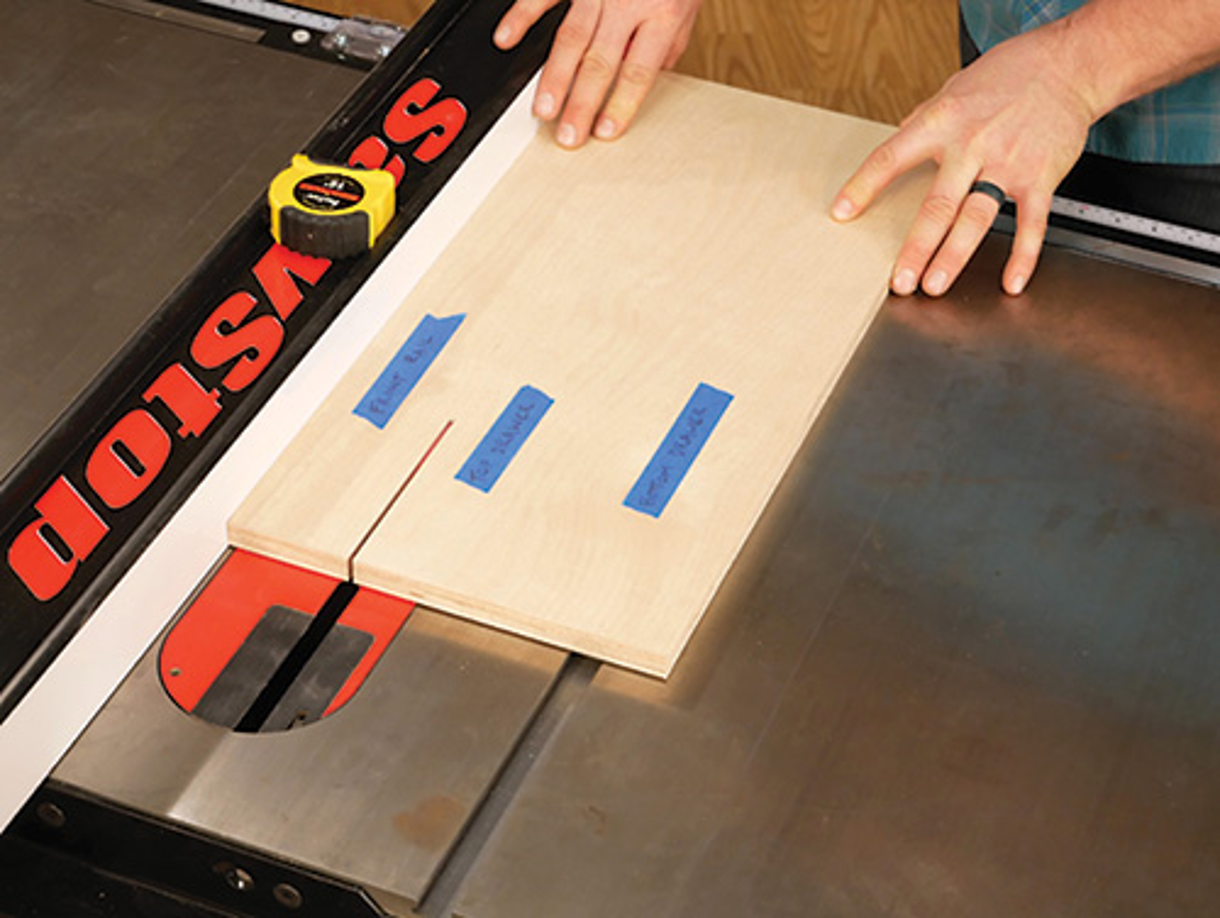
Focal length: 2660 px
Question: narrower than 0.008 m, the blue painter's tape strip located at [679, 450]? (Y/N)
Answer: N

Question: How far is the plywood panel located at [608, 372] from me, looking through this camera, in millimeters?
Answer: 1501 mm

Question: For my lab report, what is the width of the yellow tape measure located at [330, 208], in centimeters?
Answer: 7.0 cm

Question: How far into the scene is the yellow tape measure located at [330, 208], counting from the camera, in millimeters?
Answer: 1533 mm

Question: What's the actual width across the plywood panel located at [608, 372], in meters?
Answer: 0.232 m

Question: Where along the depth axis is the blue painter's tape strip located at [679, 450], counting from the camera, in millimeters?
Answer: 1455 mm

